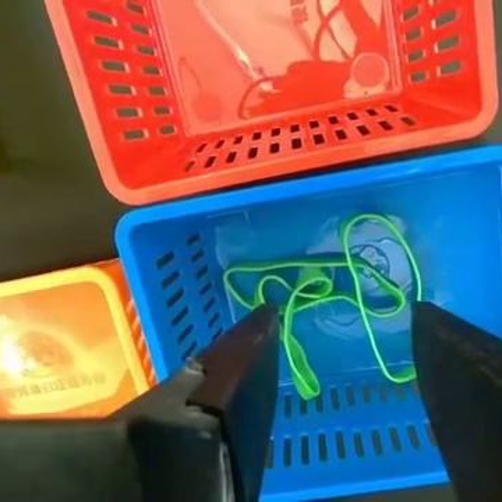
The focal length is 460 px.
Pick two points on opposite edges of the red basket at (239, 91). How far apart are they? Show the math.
Real size ~ 11.6 cm
Edges: (78, 102), (497, 102)
Size in pixels = 497 - 78 = 419 px
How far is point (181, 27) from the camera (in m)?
0.17
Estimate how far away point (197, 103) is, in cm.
17.8
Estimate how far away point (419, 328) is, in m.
0.10
